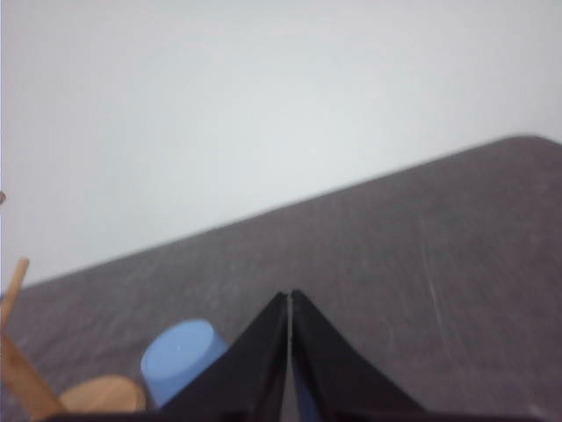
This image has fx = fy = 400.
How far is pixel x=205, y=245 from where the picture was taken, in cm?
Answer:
72.9 cm.
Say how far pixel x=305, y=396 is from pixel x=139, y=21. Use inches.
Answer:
27.8 in.
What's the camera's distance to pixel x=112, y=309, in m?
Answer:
0.624 m.
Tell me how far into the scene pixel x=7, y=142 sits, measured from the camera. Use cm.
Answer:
72.8 cm.
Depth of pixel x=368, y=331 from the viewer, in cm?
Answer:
39.9 cm.
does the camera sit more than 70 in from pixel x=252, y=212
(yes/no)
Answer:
No.
